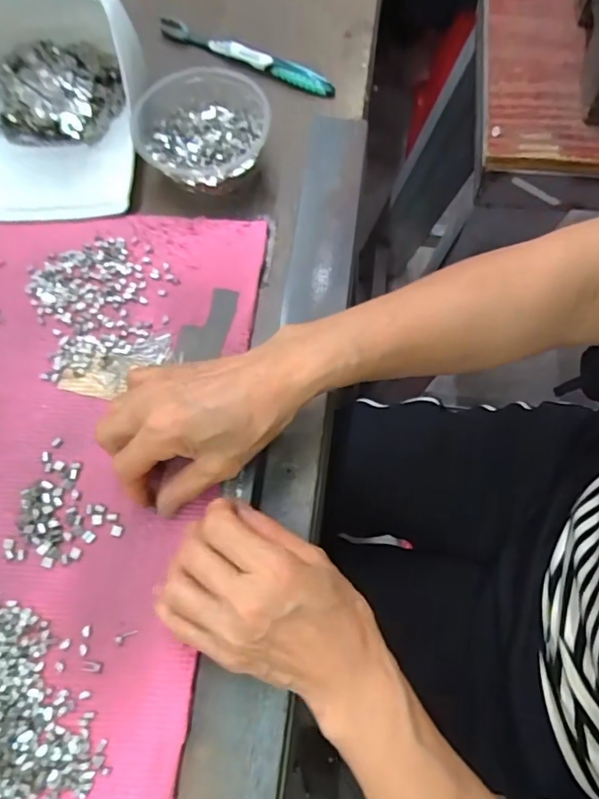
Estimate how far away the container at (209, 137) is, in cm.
42.3
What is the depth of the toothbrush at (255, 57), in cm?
48.1
